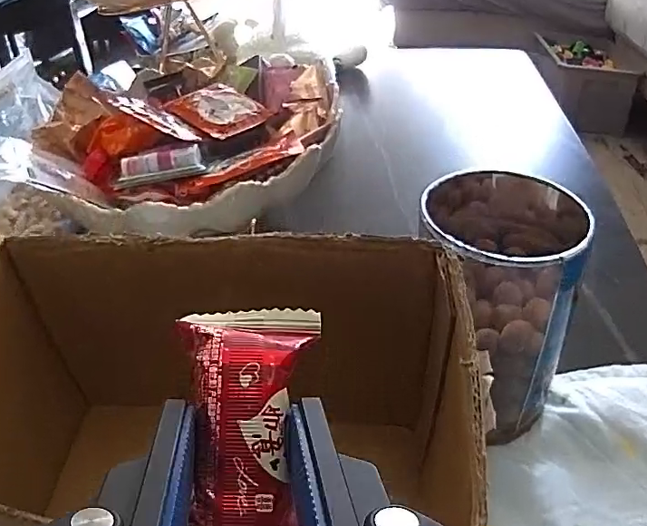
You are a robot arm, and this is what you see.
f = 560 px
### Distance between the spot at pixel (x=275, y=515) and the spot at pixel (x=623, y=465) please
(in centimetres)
about 29.0cm

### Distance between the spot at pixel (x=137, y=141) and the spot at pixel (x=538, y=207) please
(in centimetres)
about 32.5cm

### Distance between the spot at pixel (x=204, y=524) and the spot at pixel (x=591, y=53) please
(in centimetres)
about 180.2cm

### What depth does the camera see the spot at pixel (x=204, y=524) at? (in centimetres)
about 11.1cm

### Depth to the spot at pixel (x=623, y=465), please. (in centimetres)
about 30.4cm

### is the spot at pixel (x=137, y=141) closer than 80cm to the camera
yes

